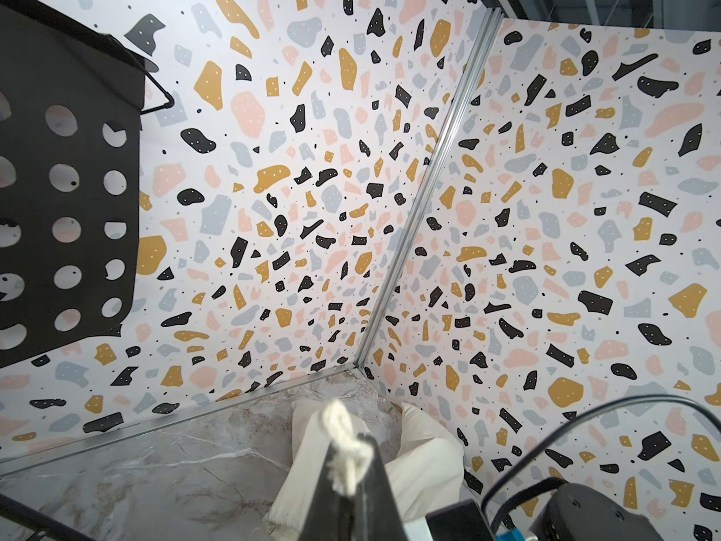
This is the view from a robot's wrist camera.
<question>How much distance separates the camera from the surface at (x=308, y=519)?
A: 6.1 centimeters
B: 3.1 centimeters</question>
<answer>A</answer>
<question>Please tell me the depth of the surface at (x=317, y=231) as seen from the camera.
A: 98.9 centimeters
B: 46.2 centimeters
C: 67.6 centimeters
D: 144.7 centimeters</question>
<answer>C</answer>
<question>Distance of the surface at (x=104, y=222) from the lens?
A: 55.2 centimeters
B: 102.5 centimeters
C: 29.8 centimeters</question>
<answer>C</answer>
<question>How far back from the lens is the surface at (x=408, y=414)?
A: 9.4 centimeters
B: 74.8 centimeters
C: 37.5 centimeters
D: 18.8 centimeters</question>
<answer>B</answer>
<question>Camera-to-surface at (x=580, y=130) range?
A: 41.0 centimeters
B: 133.1 centimeters
C: 89.8 centimeters
D: 60.7 centimeters</question>
<answer>D</answer>
<question>The surface at (x=154, y=365) — depth?
A: 55.0 centimeters
B: 305.4 centimeters
C: 172.5 centimeters
D: 97.4 centimeters</question>
<answer>A</answer>
